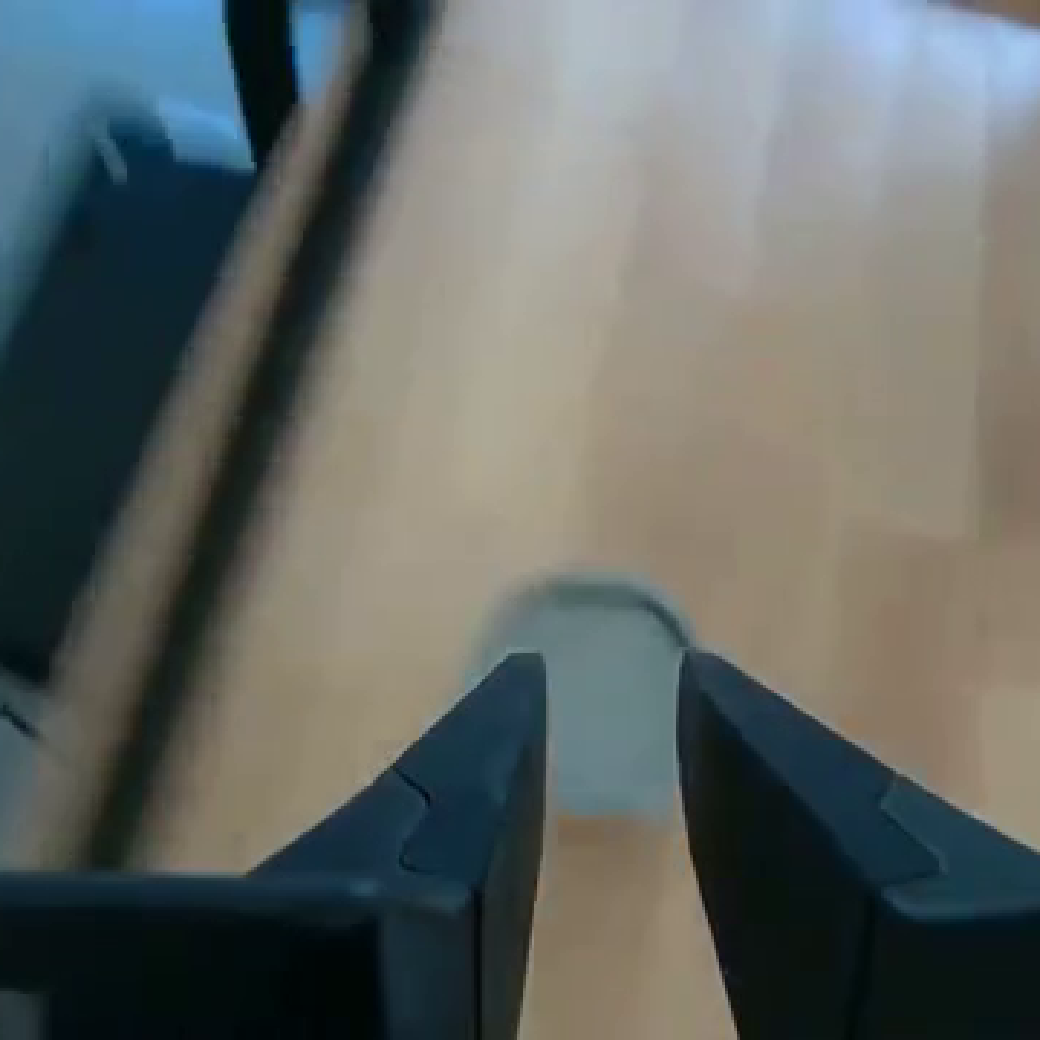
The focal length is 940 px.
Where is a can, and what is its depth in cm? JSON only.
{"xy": [582, 642], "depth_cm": 25.1}
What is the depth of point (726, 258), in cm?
37.2
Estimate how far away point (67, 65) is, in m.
1.43
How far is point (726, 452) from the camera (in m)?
0.34
